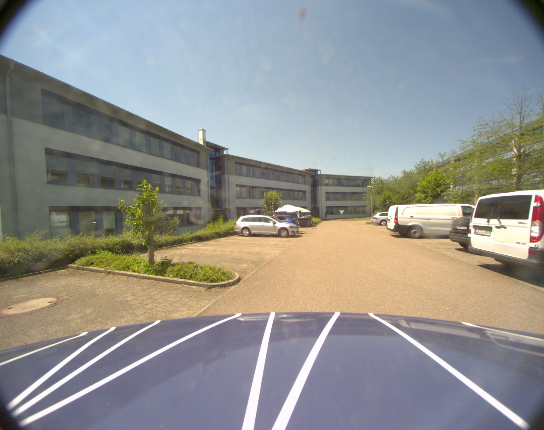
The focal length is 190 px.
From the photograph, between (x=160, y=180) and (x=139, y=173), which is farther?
(x=160, y=180)

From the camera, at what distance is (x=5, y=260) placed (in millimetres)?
4517

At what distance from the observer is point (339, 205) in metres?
43.8

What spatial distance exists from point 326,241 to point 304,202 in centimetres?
2800

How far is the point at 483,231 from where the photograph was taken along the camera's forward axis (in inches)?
182

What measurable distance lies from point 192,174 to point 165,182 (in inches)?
135

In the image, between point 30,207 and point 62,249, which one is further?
point 30,207

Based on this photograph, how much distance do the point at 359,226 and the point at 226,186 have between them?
17273 mm

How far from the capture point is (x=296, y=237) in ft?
44.2

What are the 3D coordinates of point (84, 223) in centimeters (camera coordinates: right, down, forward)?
(-1206, 39, 1221)

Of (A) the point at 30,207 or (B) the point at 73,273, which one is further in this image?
(A) the point at 30,207

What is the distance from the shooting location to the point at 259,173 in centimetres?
3057

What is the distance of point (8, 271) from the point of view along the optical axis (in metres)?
4.50

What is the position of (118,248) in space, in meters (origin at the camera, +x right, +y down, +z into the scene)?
(-5.59, 1.15, 6.93)

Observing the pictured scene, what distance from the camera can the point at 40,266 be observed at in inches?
200

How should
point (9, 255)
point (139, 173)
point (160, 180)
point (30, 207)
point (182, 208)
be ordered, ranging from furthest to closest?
1. point (182, 208)
2. point (160, 180)
3. point (139, 173)
4. point (30, 207)
5. point (9, 255)

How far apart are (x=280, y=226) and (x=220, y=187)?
16.2m

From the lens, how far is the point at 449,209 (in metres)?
9.90

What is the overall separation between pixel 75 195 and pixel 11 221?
9.37ft

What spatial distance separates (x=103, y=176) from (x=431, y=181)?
71.2 ft

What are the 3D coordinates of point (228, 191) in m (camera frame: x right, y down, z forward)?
(-6.00, -3.49, 25.90)

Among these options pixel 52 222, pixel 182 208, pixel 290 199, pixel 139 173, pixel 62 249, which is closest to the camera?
pixel 62 249

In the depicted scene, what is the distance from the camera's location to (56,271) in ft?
17.7
